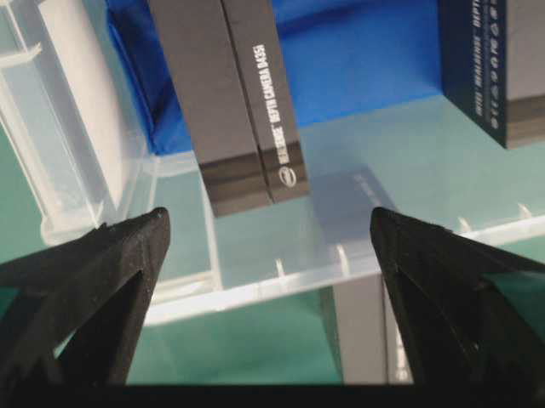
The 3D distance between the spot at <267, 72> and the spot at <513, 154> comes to 14.7 centimeters.
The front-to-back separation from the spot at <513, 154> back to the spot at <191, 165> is 4.9 centimeters.
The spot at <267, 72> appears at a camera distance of 25.3 centimeters.
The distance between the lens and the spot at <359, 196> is 29.7 centimeters.
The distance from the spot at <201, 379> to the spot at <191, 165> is 24.2 centimeters.
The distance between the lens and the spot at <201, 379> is 50.0 centimeters.
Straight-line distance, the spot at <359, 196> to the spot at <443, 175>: 4.7 centimeters.
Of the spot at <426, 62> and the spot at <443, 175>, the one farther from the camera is the spot at <426, 62>.
